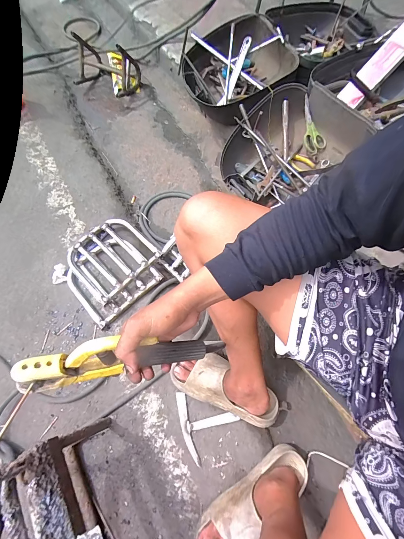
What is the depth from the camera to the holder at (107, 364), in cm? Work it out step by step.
Edges: (15, 383), (222, 341)
Real size parallel to the image plane ≈ 29.4 cm
Size in pixels = √((222 − 15)² + (383 − 341)²) = 211 px
Focal length ≈ 260 px
Distance = focal length × real size ÷ size in pixels = 260 × 29.4 ÷ 211 = 36.2 cm
